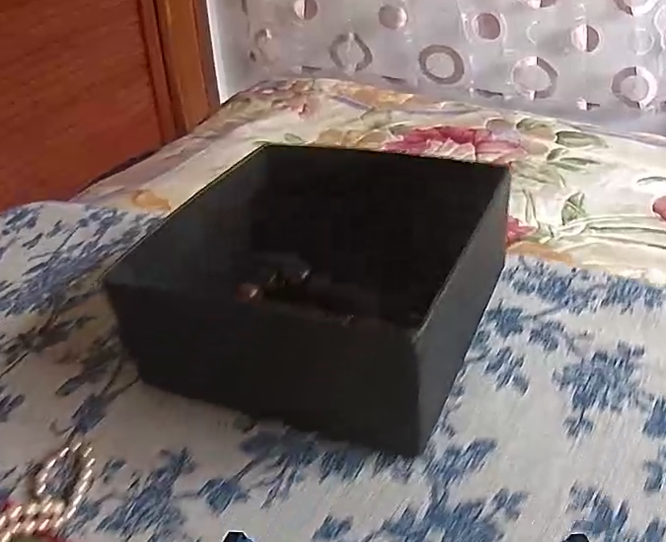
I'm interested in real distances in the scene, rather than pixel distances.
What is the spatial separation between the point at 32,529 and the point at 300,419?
0.106 metres

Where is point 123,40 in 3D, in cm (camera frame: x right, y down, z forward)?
(-45.9, -51.6, 121.3)

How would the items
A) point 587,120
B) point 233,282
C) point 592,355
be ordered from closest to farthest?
1. point 592,355
2. point 233,282
3. point 587,120

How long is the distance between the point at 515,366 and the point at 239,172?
15.7cm

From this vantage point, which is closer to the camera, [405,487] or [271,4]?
[405,487]

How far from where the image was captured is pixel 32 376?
0.877 feet

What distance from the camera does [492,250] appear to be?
0.249 meters

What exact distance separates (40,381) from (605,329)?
0.260 metres

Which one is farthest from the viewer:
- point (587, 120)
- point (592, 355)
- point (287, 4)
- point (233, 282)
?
point (287, 4)

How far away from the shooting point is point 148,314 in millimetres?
219

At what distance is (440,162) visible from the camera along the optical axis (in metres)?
0.273

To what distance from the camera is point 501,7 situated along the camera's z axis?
1818mm

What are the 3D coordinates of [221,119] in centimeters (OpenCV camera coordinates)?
(-25.3, -34.6, 133.6)

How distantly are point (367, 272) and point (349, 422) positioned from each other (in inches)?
4.25

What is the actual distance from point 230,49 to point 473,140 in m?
1.449

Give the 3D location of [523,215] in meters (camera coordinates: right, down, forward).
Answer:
(0.291, -0.092, 0.912)

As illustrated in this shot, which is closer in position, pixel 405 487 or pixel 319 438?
pixel 405 487

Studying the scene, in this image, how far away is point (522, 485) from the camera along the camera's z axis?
7.28 inches

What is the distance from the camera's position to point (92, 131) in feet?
3.890

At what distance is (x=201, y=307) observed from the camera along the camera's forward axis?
203 millimetres

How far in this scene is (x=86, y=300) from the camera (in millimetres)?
317

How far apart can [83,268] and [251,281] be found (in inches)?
5.13

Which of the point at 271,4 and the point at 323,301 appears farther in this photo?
the point at 271,4
